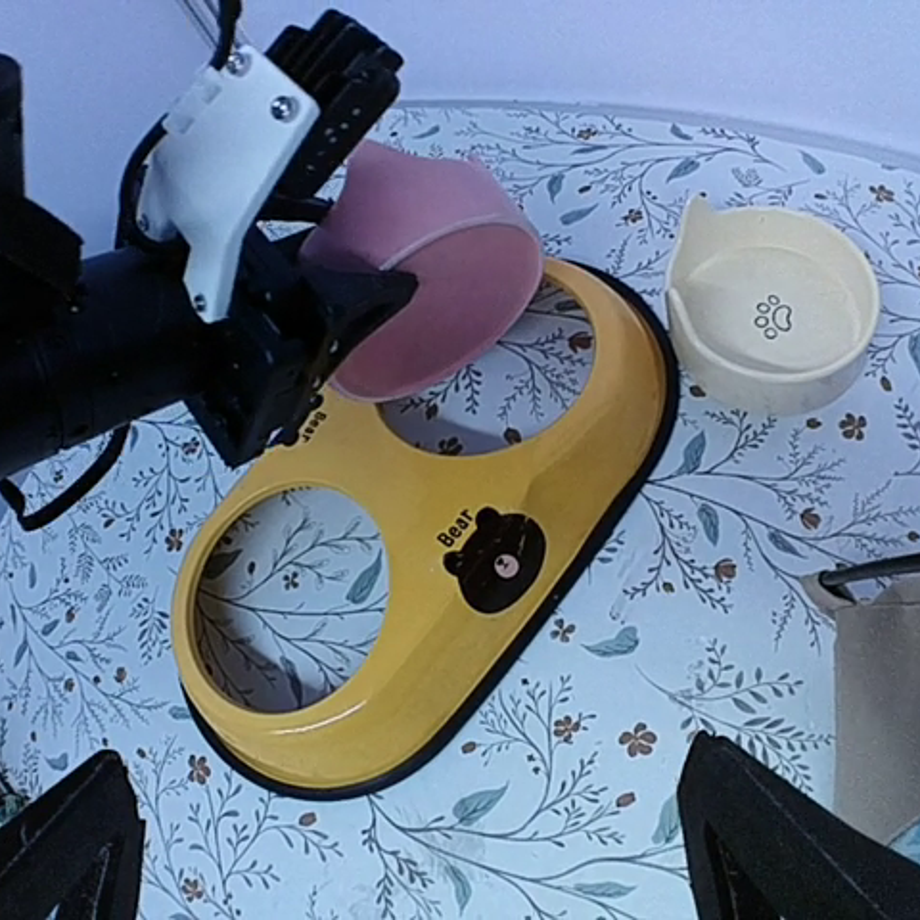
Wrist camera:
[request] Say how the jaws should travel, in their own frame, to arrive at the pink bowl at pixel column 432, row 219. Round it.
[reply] right 1 cm, up 7 cm, forward 21 cm
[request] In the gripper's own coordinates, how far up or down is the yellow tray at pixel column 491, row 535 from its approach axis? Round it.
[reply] down 8 cm
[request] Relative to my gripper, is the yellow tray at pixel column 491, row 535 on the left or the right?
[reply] right
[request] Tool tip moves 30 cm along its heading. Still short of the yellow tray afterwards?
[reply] no
